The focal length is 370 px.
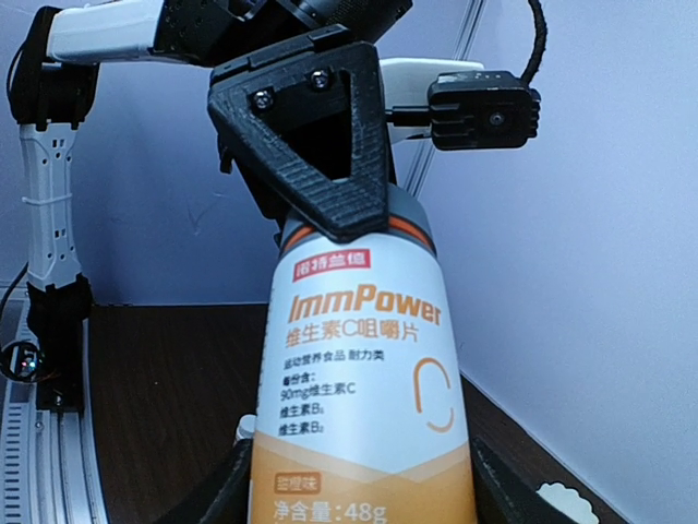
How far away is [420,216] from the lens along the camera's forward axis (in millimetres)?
110

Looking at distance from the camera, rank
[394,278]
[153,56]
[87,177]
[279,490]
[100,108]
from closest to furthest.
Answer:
[279,490] → [394,278] → [153,56] → [100,108] → [87,177]

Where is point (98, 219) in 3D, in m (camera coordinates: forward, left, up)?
(0.555, 0.460, 0.071)

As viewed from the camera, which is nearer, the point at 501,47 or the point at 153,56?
the point at 153,56

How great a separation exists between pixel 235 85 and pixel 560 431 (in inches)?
30.35

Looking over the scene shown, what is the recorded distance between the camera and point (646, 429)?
468 mm

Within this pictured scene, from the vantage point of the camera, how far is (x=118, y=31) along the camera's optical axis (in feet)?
0.714

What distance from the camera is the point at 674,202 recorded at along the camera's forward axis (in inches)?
18.40

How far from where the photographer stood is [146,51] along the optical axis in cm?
21.4

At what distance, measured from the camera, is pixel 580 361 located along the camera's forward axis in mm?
591

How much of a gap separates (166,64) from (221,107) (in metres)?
0.544

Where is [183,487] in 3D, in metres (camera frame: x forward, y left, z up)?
(0.342, 0.198, -0.265)

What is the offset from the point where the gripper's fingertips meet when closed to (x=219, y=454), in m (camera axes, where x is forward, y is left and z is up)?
(0.315, 0.174, -0.195)

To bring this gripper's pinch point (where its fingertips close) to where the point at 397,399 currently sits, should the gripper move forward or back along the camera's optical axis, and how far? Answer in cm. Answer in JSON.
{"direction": "back", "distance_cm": 2.3}

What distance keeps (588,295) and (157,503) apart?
0.742m

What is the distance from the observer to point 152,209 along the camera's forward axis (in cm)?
60.8

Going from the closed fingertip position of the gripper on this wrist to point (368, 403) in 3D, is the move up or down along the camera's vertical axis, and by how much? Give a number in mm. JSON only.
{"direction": "up", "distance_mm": 27}

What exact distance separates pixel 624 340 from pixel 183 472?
2.349 ft

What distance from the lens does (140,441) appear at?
0.371m

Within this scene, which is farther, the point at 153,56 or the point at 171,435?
the point at 171,435

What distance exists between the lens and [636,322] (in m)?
0.516

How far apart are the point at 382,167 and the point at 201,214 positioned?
2.136 feet

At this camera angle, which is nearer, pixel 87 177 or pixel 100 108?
pixel 100 108

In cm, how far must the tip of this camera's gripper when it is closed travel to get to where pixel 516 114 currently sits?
15.6

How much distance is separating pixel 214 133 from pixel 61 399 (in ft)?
1.640

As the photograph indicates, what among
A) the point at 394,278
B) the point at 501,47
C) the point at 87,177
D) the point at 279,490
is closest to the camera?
the point at 279,490

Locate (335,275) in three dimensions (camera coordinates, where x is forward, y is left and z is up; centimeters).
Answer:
(8.7, 0.4, -0.4)
